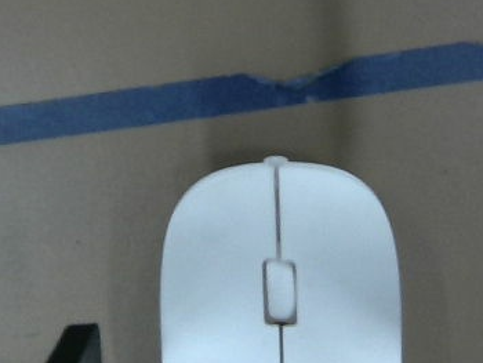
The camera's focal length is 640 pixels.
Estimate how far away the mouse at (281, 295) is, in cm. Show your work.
True span ≈ 5.6 cm
Edges: (160, 295), (400, 295)
Apparent span = 400 - 160 = 240 px
Distance = focal length · true span / apparent span = 640 · 5.6 / 240 = 14.9 cm
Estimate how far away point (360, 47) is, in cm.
15.4
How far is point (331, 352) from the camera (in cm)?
15.0
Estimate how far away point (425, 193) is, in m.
0.164
